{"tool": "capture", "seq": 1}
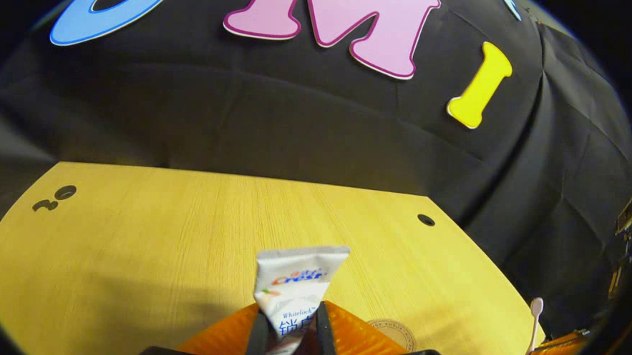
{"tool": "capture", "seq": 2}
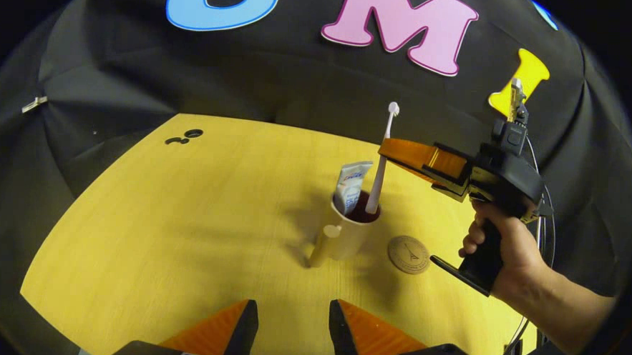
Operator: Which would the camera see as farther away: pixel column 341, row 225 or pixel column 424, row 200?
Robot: Pixel column 424, row 200.
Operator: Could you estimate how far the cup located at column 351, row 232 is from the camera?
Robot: 283 mm.
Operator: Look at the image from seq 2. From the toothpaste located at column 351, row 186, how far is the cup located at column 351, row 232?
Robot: 68 mm.
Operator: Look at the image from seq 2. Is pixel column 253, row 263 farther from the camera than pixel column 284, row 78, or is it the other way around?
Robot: Pixel column 284, row 78.
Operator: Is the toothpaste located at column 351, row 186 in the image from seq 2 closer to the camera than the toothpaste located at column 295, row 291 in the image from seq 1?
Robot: No.
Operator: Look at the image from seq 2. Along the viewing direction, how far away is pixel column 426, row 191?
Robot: 560 mm.
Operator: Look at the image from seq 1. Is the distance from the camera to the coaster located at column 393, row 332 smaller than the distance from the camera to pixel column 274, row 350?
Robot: No.
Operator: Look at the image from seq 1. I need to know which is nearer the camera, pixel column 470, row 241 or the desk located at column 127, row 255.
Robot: The desk located at column 127, row 255.
